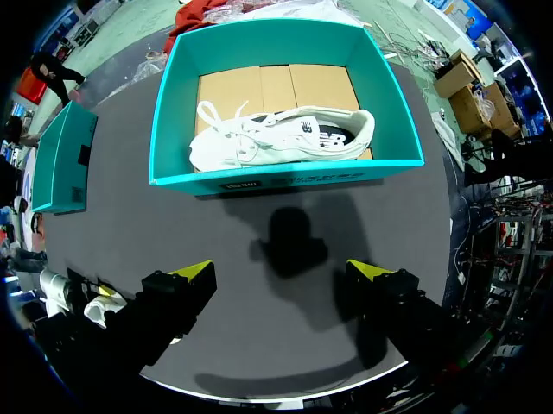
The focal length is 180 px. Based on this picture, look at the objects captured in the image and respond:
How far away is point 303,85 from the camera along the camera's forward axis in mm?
339

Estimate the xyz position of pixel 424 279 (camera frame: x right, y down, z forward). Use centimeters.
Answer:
(36.8, 20.6, 32.6)

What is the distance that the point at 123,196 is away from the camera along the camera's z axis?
1.018 ft

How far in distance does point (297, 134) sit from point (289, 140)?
19 millimetres

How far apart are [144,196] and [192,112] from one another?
20.2 cm

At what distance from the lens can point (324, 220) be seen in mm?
325

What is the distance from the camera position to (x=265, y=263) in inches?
12.41

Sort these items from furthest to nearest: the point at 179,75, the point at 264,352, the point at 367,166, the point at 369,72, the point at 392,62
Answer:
the point at 392,62, the point at 264,352, the point at 369,72, the point at 179,75, the point at 367,166

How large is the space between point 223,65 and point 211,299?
0.499 meters

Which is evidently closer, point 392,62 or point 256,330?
point 256,330

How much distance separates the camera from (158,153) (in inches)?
7.63

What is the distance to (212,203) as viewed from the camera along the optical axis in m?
0.319

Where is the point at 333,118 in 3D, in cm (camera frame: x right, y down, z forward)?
(8.4, -12.7, 26.2)

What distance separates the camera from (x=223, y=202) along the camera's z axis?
1.050ft

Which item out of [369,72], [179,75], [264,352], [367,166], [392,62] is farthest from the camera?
[392,62]

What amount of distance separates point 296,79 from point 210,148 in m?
0.245

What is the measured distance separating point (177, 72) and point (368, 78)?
1.173ft

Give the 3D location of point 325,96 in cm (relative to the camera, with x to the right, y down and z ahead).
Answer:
(9.5, -21.9, 33.9)

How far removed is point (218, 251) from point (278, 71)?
1.313 ft

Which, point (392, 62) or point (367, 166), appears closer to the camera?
point (367, 166)

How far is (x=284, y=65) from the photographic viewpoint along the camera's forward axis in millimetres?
343

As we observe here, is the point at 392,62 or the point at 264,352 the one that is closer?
the point at 264,352

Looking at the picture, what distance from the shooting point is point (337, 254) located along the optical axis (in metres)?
0.322
